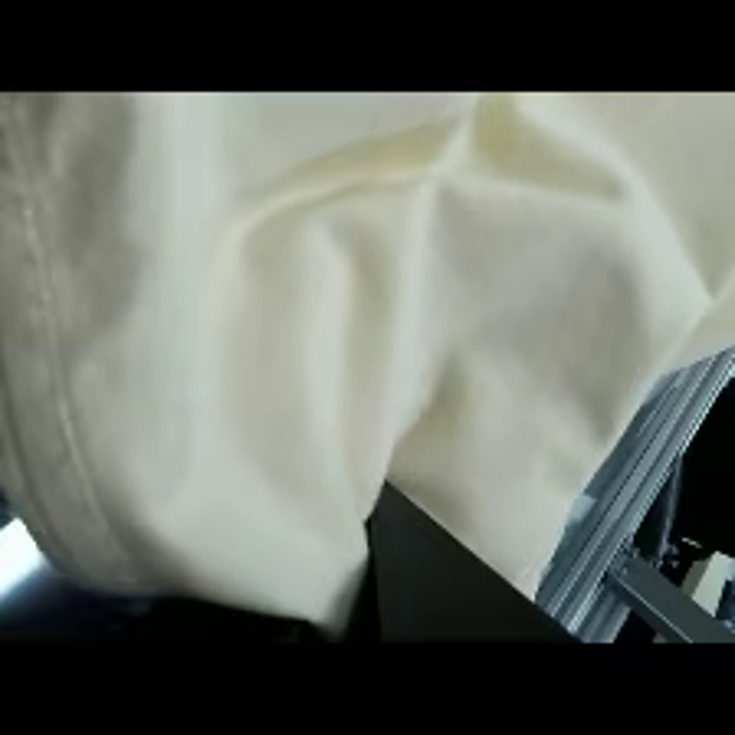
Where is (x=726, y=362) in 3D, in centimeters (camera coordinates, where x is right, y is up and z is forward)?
(33.0, 1.5, 67.6)

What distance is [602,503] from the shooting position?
54.9cm

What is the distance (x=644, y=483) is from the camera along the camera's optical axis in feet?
1.928

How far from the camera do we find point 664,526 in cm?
65.5

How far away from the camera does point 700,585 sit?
2.779ft

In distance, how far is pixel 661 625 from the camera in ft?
1.688

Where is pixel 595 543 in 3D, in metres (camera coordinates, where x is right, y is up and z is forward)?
(0.176, -0.113, 0.548)

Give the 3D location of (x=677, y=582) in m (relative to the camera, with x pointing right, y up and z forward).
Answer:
(0.323, -0.195, 0.759)

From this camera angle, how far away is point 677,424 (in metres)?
0.622

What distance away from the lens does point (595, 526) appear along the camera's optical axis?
1.796ft

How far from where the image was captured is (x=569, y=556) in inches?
20.75

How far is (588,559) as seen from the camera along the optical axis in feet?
1.778
